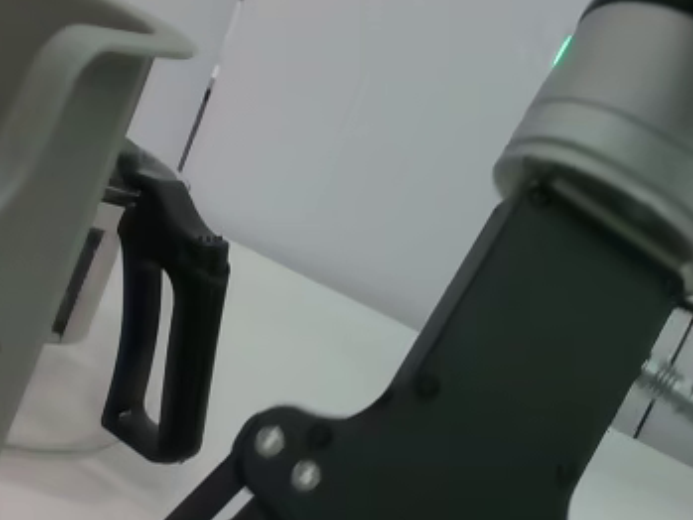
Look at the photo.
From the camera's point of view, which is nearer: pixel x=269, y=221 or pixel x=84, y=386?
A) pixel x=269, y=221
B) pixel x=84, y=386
B
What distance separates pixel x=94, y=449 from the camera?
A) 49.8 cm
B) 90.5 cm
A
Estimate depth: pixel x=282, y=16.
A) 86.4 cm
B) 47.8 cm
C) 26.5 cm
A
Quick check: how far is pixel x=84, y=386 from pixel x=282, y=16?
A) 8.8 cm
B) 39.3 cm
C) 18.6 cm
B
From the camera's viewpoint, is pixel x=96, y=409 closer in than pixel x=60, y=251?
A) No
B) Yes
A
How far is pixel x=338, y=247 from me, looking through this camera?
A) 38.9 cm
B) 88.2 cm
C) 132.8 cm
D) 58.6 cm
B
